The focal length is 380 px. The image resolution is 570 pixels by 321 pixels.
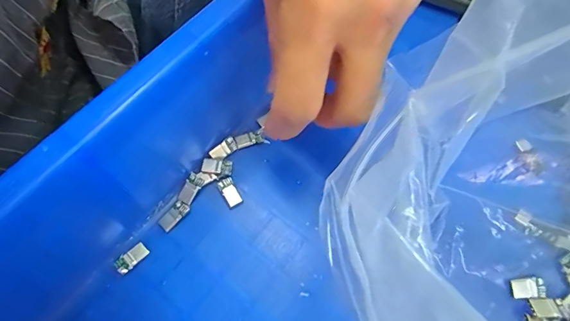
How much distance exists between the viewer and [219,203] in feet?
0.638

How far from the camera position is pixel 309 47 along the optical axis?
0.446ft

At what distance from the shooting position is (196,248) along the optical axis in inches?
7.35

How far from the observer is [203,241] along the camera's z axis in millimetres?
188

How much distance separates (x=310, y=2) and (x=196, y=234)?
0.396ft

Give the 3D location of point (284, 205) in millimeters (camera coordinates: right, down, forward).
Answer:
(0, 23, 195)

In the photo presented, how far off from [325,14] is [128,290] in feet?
0.483

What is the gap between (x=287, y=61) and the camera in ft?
0.466

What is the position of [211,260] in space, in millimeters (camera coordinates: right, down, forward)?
(-36, 49, 185)

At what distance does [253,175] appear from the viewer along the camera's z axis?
202 millimetres

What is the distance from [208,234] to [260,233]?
0.086 ft

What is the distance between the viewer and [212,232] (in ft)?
0.621

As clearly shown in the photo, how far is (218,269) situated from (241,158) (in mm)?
58

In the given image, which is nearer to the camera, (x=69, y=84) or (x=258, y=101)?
(x=258, y=101)

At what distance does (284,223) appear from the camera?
0.626 ft

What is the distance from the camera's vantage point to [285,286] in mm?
179

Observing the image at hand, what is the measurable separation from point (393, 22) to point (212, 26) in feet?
0.252

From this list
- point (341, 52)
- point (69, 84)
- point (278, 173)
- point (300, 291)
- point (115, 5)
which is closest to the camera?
point (341, 52)

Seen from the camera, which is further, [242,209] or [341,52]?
[242,209]

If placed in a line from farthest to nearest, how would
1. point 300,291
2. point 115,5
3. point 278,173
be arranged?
point 115,5 > point 278,173 > point 300,291

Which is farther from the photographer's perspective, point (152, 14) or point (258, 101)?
point (152, 14)

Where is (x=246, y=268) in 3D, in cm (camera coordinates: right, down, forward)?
(-1.9, 5.2, 18.3)

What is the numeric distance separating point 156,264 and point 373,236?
0.344ft
